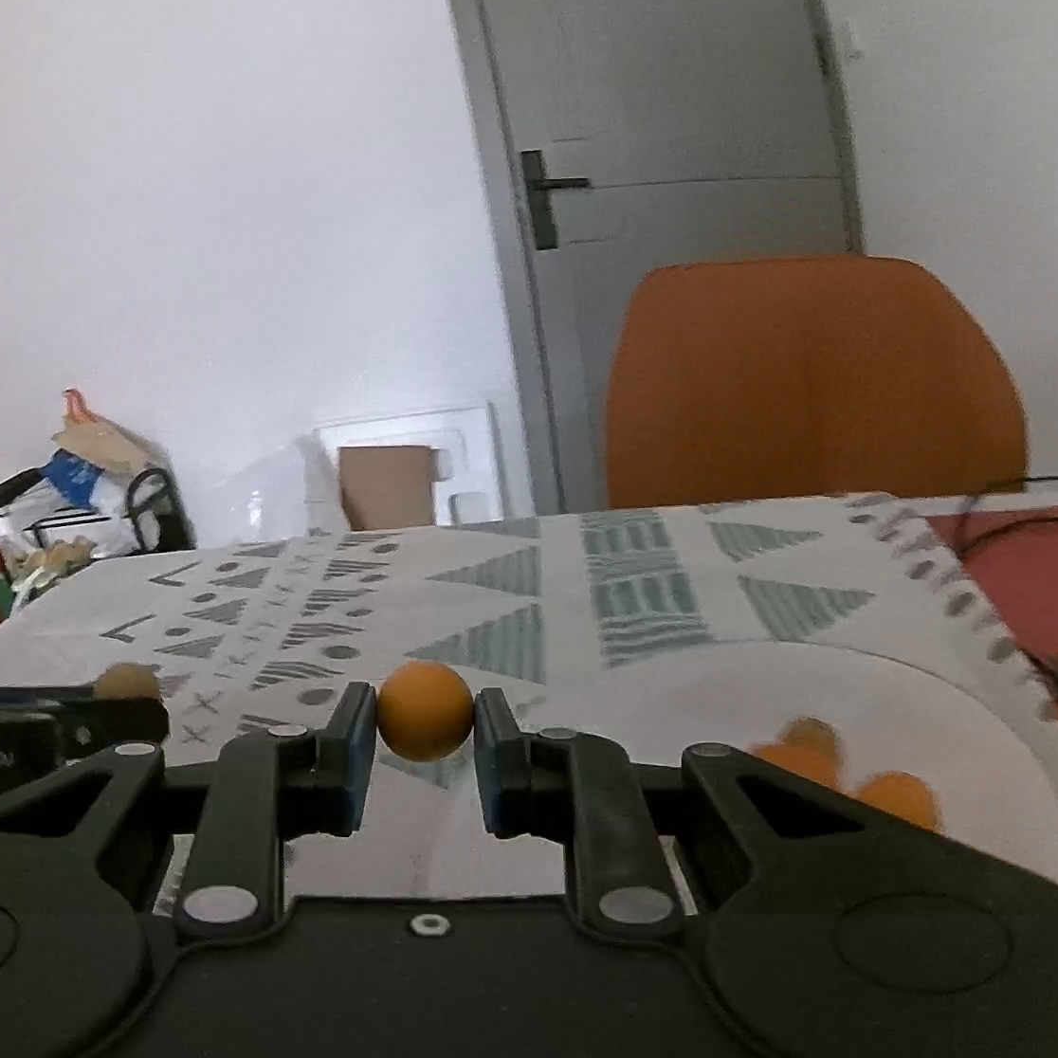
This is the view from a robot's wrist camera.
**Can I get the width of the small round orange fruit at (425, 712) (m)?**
Roughly 0.017m

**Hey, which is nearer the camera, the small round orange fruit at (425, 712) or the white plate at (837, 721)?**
The small round orange fruit

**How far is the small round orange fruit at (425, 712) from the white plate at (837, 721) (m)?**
Roughly 0.196m

